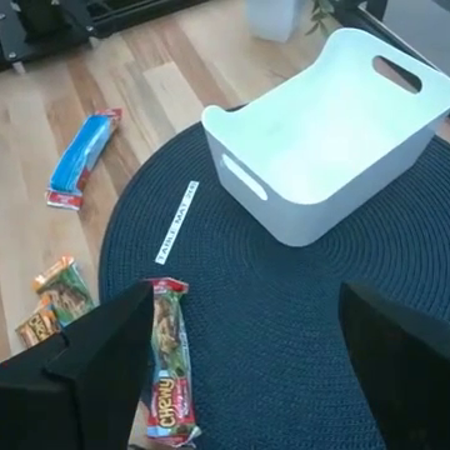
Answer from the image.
Estimate the gripper-frame move that brings the fingertips to the red-and-tan bar at <166, 356>.
=> 0.042m to the left, 0.143m down and 0.158m forward, gripper frame.
